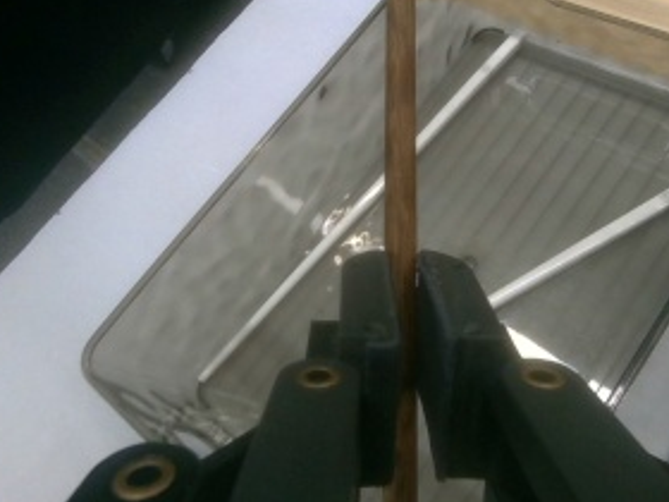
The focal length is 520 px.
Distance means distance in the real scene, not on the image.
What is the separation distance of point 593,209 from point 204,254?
0.572 ft

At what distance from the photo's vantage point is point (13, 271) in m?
0.322

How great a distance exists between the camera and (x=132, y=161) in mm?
333

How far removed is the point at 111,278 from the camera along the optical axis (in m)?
0.299

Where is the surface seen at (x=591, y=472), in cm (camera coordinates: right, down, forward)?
(2.6, 2.2, 5.0)

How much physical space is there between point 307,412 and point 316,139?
0.605ft

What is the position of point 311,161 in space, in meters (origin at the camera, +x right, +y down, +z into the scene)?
(-0.010, -0.041, 0.239)

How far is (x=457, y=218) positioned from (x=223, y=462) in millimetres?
208

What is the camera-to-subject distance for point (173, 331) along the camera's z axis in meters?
0.225

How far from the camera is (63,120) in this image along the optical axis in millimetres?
1220

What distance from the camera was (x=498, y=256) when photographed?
0.780ft

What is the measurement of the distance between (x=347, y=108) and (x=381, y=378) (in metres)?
0.185

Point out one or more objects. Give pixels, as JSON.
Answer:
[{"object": "thin brown wooden chopstick", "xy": [400, 123]}]

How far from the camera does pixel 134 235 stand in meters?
0.308

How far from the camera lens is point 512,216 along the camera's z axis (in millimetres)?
243

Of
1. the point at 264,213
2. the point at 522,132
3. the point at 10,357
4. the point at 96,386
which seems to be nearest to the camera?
the point at 96,386

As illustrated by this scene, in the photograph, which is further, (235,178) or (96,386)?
(235,178)

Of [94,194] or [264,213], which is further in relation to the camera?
[94,194]
